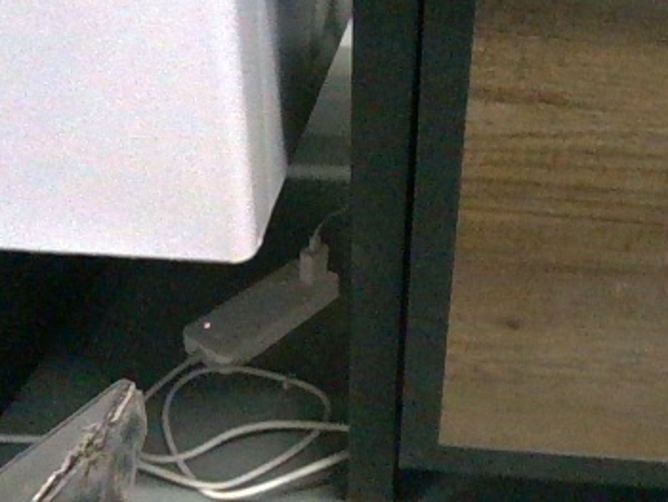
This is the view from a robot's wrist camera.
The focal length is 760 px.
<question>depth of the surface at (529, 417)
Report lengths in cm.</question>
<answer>The depth is 59.0 centimetres.</answer>
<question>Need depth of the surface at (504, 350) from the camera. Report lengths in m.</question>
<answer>That's 0.555 metres.</answer>
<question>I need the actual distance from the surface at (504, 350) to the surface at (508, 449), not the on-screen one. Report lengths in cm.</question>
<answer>About 10.9 centimetres apart.</answer>
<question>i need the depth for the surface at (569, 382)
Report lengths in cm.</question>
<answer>The surface at (569, 382) sits about 56.3 centimetres away.</answer>
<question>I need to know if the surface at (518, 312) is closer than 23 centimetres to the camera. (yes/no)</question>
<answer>no</answer>
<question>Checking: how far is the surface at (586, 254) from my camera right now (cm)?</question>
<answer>Roughly 49.7 centimetres from the viewpoint.</answer>
